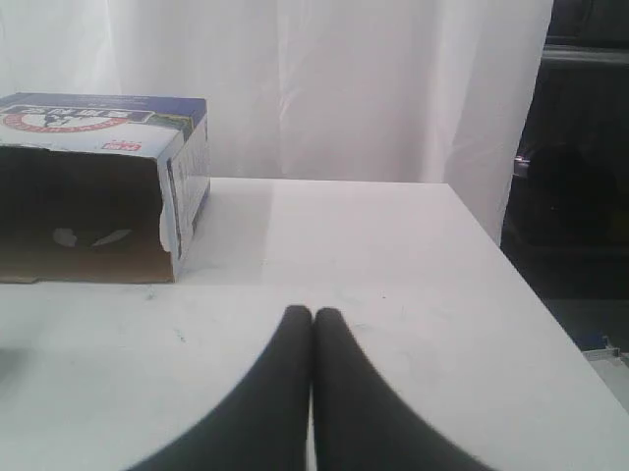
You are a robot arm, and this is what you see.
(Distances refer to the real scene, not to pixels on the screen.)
Prompt: Straight-line distance, point (578, 115) to point (180, 272)? A rough figure will do.
Response: 980 mm

Prompt: Estimate the camera's range to point (305, 25). A rough figure will do.
Response: 636 mm

Prompt: Identify the one closer to the camera: point (60, 105) or point (244, 38).
Response: Point (60, 105)

